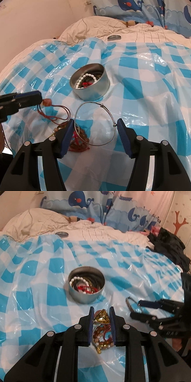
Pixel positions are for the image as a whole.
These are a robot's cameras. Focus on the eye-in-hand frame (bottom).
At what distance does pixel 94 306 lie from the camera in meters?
0.239

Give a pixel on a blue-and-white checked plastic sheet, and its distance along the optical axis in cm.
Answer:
(32, 284), 19.5 cm

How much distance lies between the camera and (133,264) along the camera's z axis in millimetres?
421

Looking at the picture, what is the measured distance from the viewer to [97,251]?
1.445 feet

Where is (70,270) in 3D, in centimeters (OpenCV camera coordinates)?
(-8.2, -5.3, 28.9)

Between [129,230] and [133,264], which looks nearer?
[133,264]

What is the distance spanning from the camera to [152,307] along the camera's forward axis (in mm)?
190

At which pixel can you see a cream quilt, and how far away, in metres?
(45, 221), 0.566 metres

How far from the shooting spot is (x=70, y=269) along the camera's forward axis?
0.290 m

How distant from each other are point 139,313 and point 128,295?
13.1 centimetres

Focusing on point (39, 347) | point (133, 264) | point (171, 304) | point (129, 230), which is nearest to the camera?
point (39, 347)

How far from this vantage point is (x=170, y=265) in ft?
1.949

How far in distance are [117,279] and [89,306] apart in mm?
127

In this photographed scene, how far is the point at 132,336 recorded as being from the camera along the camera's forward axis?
0.059 meters

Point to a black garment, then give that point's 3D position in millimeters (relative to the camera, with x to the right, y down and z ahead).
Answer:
[170,245], at (764, -429, 618)

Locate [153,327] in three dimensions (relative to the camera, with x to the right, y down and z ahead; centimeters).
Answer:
(9.7, 7.0, 11.9)

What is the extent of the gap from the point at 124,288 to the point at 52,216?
0.956m

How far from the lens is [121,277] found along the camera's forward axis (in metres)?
0.296

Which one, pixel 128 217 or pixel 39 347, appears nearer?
pixel 39 347

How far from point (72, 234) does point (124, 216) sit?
0.678 m
